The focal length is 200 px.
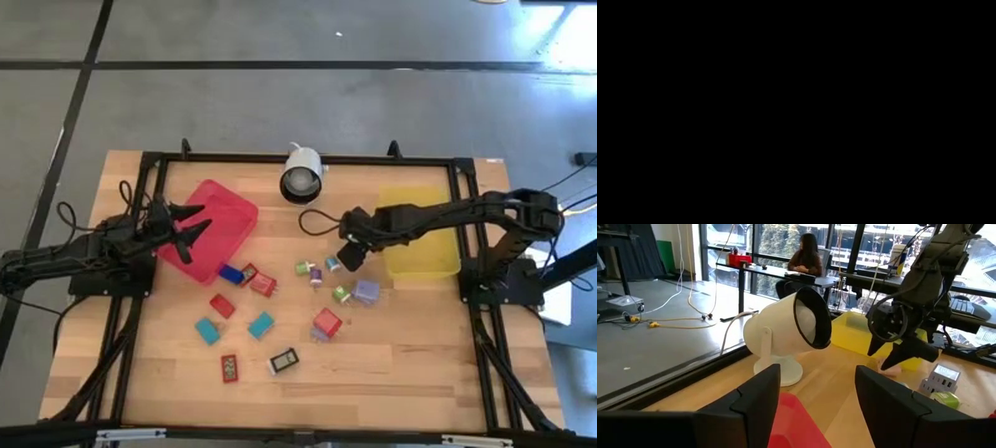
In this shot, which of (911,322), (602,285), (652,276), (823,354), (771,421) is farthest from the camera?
(652,276)

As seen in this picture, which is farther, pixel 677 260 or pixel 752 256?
pixel 677 260

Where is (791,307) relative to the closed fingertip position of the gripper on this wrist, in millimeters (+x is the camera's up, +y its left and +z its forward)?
(66, 21, 206)

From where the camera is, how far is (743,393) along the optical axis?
0.071m

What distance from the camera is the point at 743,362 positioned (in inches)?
18.03

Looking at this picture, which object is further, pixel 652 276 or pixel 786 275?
pixel 652 276

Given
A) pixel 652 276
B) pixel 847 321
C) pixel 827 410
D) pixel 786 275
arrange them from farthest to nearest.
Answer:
1. pixel 652 276
2. pixel 786 275
3. pixel 847 321
4. pixel 827 410

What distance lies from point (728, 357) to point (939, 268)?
0.465m

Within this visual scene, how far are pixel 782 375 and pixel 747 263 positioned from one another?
248.0 cm

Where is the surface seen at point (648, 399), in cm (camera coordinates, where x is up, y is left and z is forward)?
(-9.6, 23.6, 31.2)

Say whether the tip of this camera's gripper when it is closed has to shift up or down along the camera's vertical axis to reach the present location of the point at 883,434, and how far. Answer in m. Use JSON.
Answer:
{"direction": "down", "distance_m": 0.018}

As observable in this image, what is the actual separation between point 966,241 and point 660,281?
560.1 centimetres

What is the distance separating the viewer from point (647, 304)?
3.228 meters

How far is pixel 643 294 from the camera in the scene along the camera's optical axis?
3692 mm

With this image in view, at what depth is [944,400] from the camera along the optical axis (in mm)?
370

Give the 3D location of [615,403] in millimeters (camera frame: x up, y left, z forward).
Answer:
(-95, 262, 287)

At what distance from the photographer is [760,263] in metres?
3.668

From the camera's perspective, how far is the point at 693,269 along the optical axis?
4395 mm

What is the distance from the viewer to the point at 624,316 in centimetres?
271.0

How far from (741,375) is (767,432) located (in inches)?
13.61

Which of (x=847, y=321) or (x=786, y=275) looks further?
(x=786, y=275)

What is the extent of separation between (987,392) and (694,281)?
5.188m

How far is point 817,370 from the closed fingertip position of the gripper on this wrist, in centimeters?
36.2

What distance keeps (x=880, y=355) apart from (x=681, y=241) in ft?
16.341

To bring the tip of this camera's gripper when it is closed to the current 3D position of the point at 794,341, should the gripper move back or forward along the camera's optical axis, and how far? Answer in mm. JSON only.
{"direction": "forward", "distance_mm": 221}

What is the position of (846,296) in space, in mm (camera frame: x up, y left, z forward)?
(546, -635, 2686)

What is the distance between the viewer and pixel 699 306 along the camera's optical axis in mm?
3482
